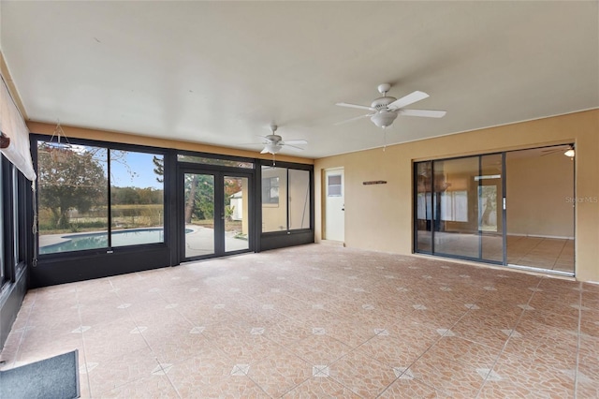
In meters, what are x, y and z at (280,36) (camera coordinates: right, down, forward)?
(-0.16, -1.39, 2.28)

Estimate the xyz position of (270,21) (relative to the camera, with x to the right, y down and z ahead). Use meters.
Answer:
(-0.23, -1.39, 2.08)

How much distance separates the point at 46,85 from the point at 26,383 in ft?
10.2

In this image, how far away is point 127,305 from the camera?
11.6 feet

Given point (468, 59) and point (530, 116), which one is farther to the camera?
point (530, 116)

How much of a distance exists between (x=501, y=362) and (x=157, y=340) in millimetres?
3120

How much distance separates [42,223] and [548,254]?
33.7 feet

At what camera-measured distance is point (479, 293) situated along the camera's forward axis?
12.6 feet

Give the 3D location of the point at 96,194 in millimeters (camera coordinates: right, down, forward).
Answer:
(-3788, -96, 4980)

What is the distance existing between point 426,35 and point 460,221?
4784 mm

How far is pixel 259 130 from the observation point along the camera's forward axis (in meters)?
5.17

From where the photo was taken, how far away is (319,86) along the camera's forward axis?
3258mm

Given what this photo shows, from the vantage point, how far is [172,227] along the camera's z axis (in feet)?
19.0

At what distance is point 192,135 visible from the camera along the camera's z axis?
5.48m

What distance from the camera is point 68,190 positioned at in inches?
186

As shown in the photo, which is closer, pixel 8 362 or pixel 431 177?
pixel 8 362

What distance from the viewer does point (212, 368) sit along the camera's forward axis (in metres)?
2.20

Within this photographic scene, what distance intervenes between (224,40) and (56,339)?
3.34 metres

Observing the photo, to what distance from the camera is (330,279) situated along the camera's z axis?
4.62 m

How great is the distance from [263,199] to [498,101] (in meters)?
5.48

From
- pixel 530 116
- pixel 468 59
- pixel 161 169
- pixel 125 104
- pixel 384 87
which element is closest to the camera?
pixel 468 59

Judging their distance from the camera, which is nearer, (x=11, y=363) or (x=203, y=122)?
(x=11, y=363)

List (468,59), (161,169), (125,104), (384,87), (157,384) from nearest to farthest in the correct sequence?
(157,384)
(468,59)
(384,87)
(125,104)
(161,169)
